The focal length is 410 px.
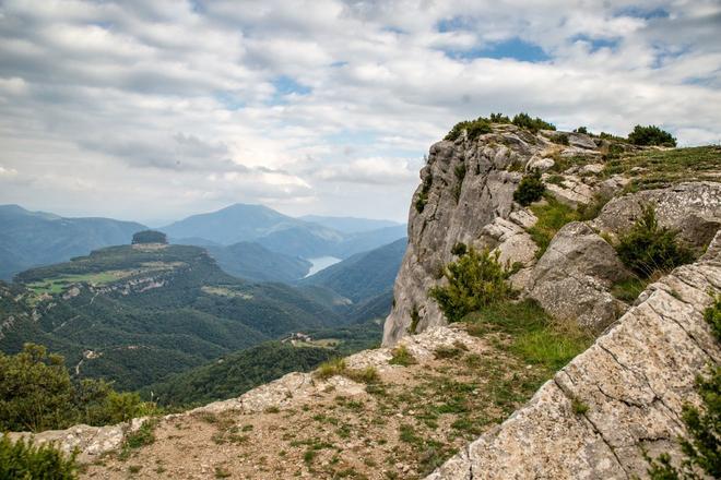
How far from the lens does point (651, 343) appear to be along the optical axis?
884 cm

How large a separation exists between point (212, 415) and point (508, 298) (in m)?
14.2

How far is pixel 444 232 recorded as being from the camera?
4238 cm

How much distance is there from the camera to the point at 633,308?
9.84 meters

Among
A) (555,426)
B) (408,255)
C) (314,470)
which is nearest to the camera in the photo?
(555,426)

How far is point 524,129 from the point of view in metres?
41.7

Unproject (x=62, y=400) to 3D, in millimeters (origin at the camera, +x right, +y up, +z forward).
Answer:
(-25331, -13711, 35219)

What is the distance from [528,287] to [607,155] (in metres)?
18.9

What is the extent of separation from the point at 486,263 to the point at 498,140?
21.8 m

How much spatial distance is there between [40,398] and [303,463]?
3376 centimetres

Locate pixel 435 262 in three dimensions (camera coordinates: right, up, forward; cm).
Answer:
(755, -226, 4178)

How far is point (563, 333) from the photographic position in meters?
16.0

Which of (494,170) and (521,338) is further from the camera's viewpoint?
(494,170)

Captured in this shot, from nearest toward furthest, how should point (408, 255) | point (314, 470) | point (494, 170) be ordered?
point (314, 470) → point (494, 170) → point (408, 255)

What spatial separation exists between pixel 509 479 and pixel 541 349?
8.94 m

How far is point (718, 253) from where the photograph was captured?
11422 millimetres

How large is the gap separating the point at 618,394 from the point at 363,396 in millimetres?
7695

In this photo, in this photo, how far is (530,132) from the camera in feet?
135

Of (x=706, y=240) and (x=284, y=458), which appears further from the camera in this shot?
(x=706, y=240)

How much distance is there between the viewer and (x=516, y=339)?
1684cm

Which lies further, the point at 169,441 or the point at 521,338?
the point at 521,338

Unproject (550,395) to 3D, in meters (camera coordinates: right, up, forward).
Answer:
(3.96, -3.26, 8.66)

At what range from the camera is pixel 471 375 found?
14.4 meters
